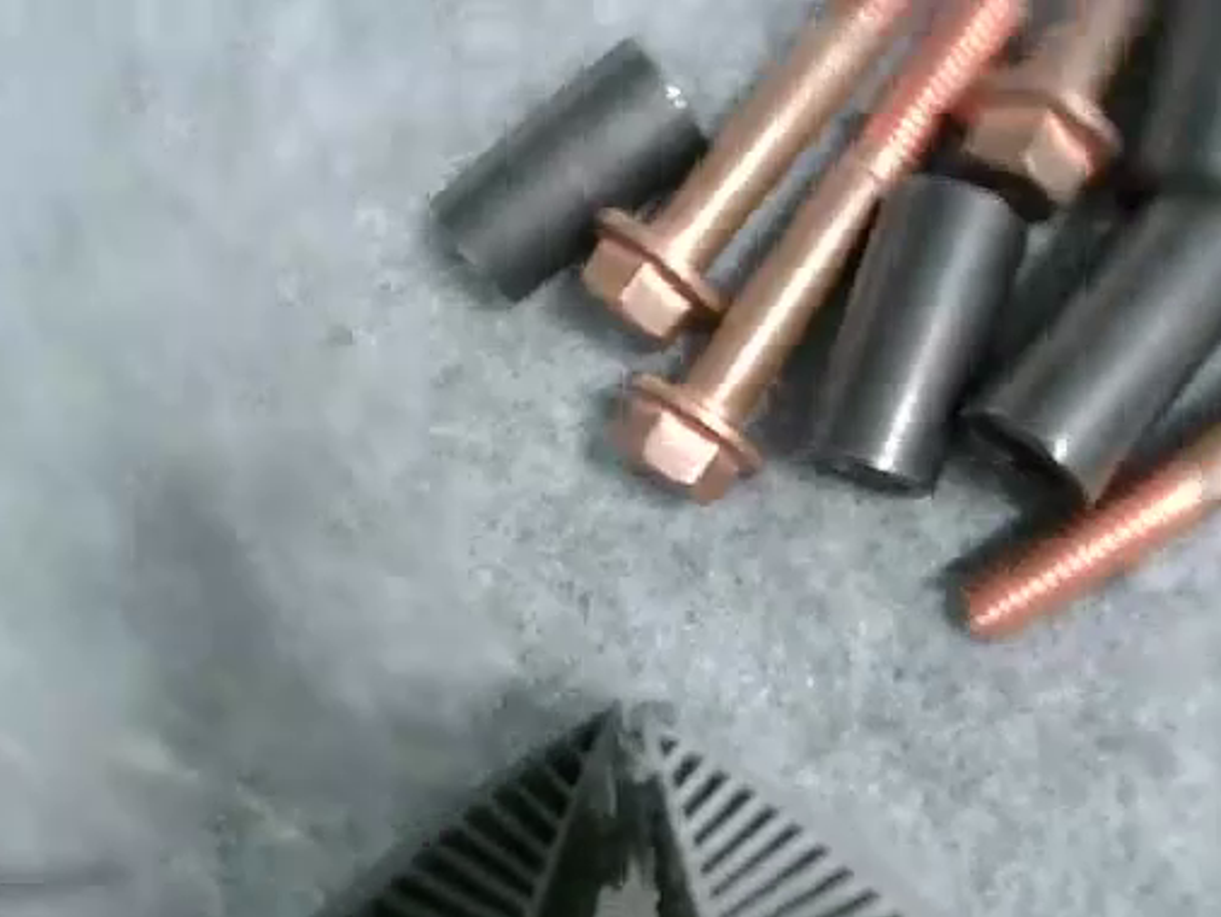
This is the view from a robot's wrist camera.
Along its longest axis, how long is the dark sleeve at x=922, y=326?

Estimated 3.4cm.

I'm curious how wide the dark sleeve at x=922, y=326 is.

My estimate is 1.6cm.

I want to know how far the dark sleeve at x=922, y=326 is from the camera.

Roughly 12.1cm.

